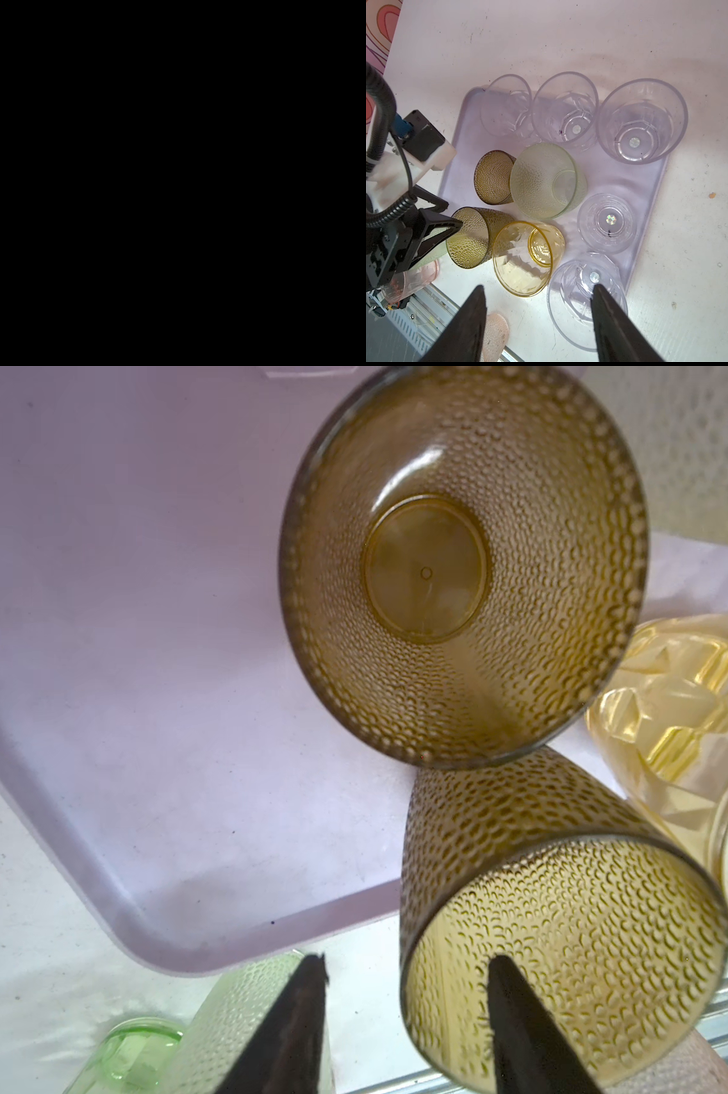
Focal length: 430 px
Q: left or right of the gripper, the pale lilac tray seen at [66, 641]? Tell me briefly.
A: The pale lilac tray seen at [66, 641]? left.
Q: Approach-axis distance from fingertips to the pale lilac tray seen at [66, 641], please. Answer in a sentence.
A: The pale lilac tray seen at [66, 641] is 0.09 m ahead.
Q: Does the robot need to move its hand up or down, as its camera sees things, to point at the pale lilac tray seen at [66, 641]? Answer in a sentence.
A: It's up.
